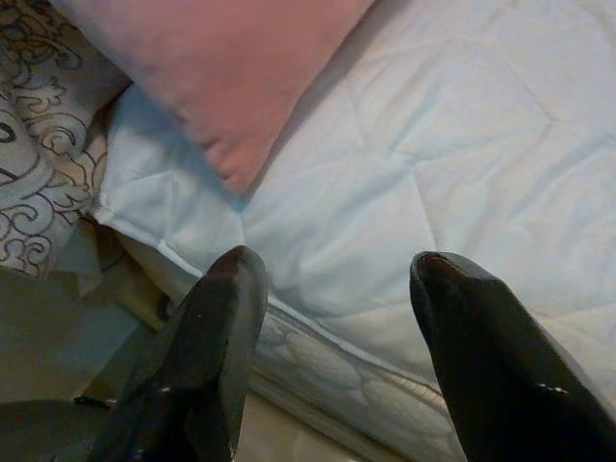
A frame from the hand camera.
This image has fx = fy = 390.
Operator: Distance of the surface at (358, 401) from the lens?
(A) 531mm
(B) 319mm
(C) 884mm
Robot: B
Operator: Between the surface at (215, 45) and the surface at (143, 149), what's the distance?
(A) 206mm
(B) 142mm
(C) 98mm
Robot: C
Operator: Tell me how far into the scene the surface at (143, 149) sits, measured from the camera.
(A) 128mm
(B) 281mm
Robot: B
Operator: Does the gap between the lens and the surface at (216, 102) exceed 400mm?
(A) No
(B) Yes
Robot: A
